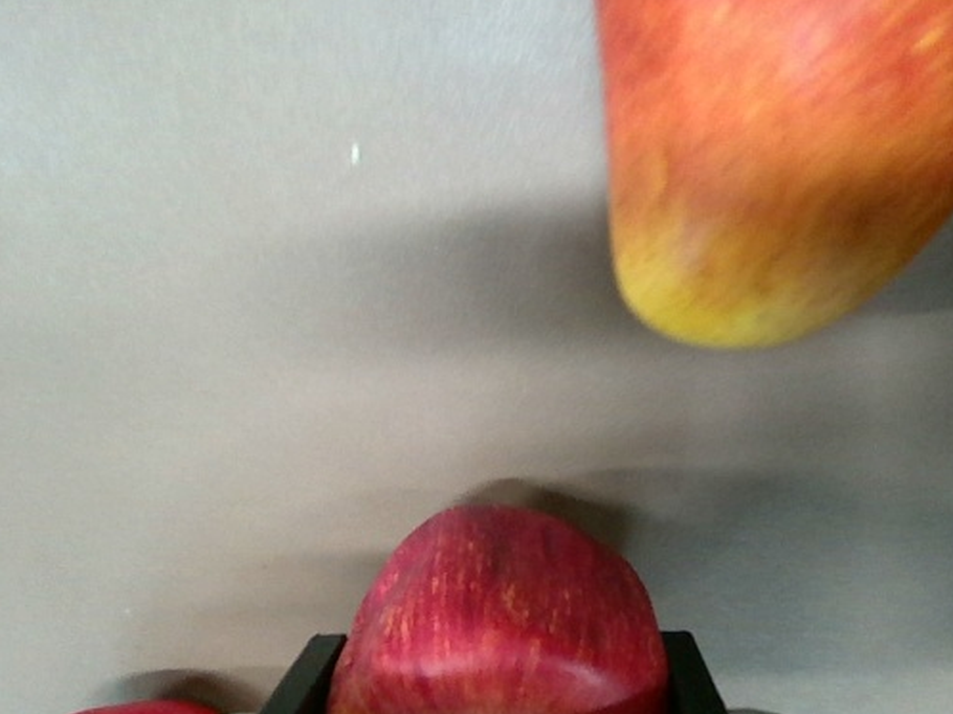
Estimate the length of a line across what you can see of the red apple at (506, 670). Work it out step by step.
Actual size: about 5.8 cm
Endpoints: (335, 670), (666, 670)
Apparent size = 666 - 335 = 331 px
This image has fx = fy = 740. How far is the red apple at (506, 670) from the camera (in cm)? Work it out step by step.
Depth = focal length * actual size / apparent size = 740 * 5.8 / 331 = 13.0 cm
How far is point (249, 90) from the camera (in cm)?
15.3
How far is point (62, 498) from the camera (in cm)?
20.0
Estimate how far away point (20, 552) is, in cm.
21.0
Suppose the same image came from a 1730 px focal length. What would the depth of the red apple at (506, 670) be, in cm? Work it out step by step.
Depth = focal length * actual size / apparent size = 1730 * 5.8 / 331 = 30.3 cm
